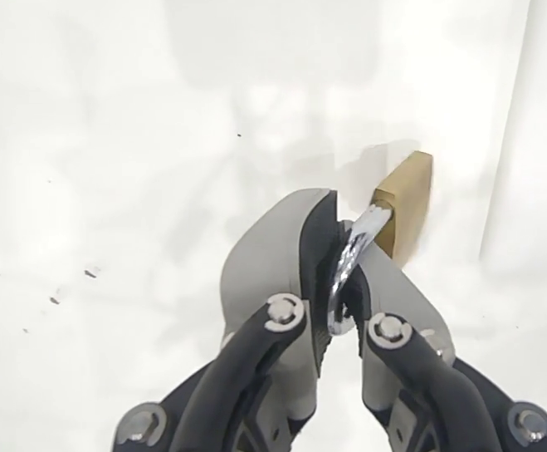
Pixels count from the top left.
<question>Could you check if the spot at [520, 101] is closer to the camera than 270 mm?</question>
<answer>yes</answer>
<question>Give me the range from the camera to the spot at [261, 194]. Roughly is fine.</question>
<answer>162 mm</answer>
<question>What distance is the spot at [1, 77] from the camera at? Roughly is fine.</question>
<answer>144 mm</answer>
<question>Measure the straight-line distance from the spot at [261, 194] to the spot at [1, 77]. Roughly is fine.</question>
<answer>94 mm</answer>
<question>Find the depth of the spot at [105, 61]. Roughly is fine.</question>
<answer>139 mm</answer>
